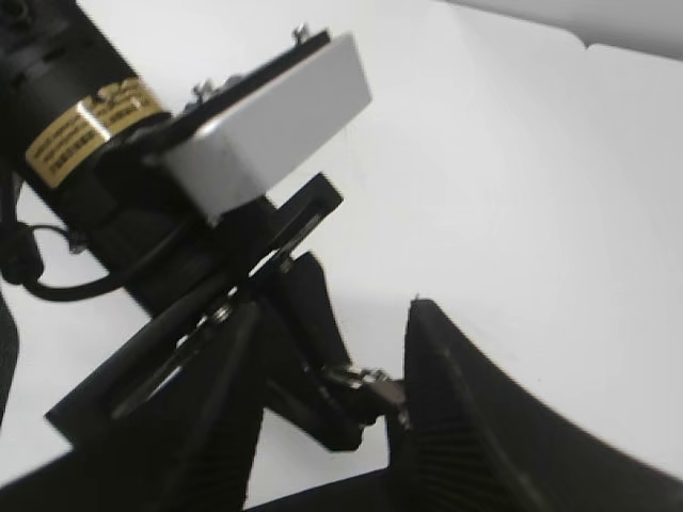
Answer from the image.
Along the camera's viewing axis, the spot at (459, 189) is 492 millimeters out.
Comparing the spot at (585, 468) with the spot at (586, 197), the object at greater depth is the spot at (586, 197).
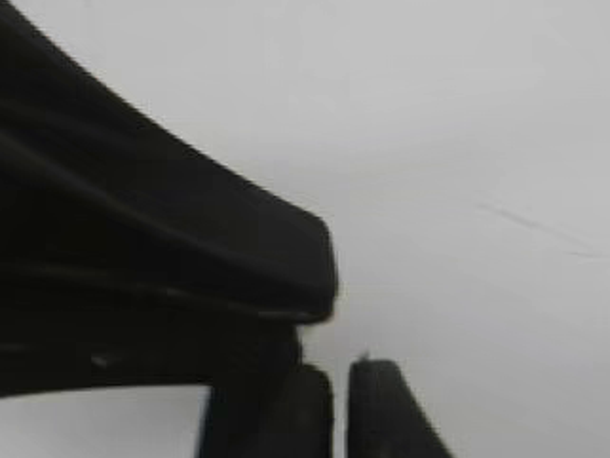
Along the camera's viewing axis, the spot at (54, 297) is 124 millimeters out.
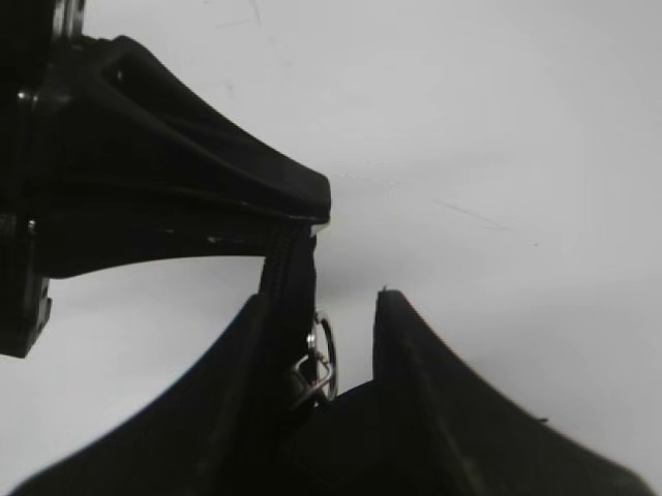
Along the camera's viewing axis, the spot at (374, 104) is 381 millimeters out.
